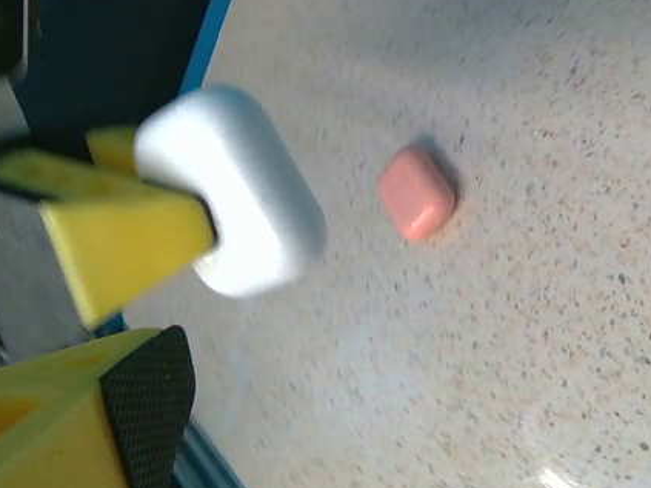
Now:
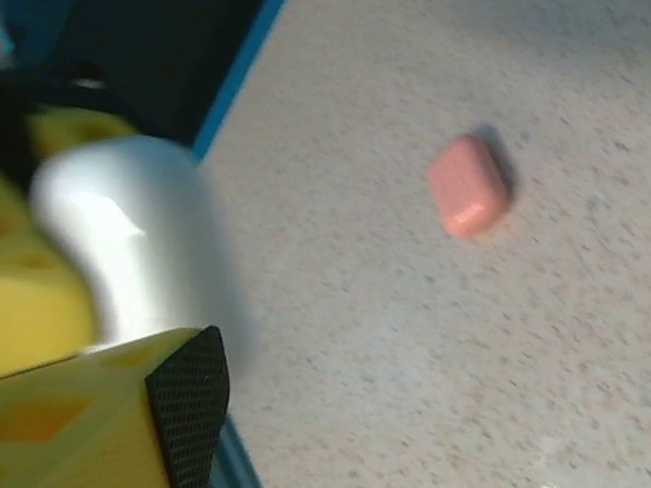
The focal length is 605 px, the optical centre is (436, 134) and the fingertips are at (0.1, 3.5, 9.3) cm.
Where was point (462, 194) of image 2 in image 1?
[413, 202]
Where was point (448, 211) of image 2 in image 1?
[403, 220]
